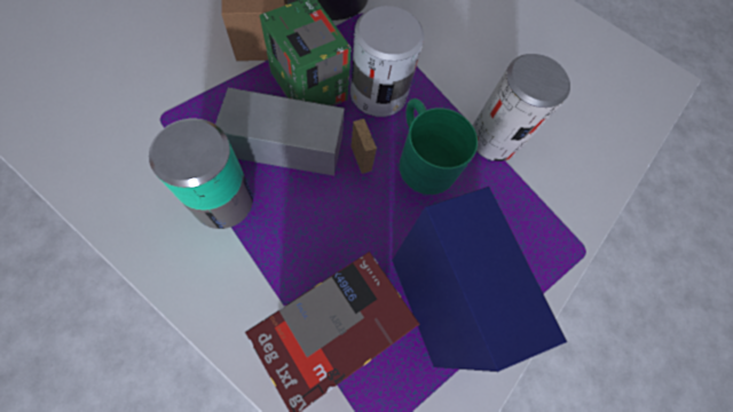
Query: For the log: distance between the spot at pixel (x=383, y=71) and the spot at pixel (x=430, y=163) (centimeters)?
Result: 12.6
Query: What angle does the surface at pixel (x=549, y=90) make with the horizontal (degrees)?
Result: 0
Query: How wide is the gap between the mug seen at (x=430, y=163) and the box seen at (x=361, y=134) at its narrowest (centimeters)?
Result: 3.3
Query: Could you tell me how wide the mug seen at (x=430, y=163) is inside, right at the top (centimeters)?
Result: 7.1
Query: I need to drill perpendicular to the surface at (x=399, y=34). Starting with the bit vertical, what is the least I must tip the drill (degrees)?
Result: 0
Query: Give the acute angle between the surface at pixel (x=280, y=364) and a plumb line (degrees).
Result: 90
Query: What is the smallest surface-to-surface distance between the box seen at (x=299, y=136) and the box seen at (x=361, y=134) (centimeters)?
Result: 1.3
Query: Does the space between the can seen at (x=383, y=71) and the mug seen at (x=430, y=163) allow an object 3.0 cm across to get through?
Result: No.
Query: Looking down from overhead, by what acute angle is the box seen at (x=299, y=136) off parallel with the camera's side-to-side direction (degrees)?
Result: 9
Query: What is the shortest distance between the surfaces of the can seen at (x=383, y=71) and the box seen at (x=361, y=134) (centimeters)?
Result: 4.2
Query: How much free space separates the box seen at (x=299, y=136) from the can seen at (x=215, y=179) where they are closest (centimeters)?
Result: 2.3
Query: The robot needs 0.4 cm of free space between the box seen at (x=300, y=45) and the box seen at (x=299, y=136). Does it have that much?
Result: Yes.
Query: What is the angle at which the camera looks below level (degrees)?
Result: 68
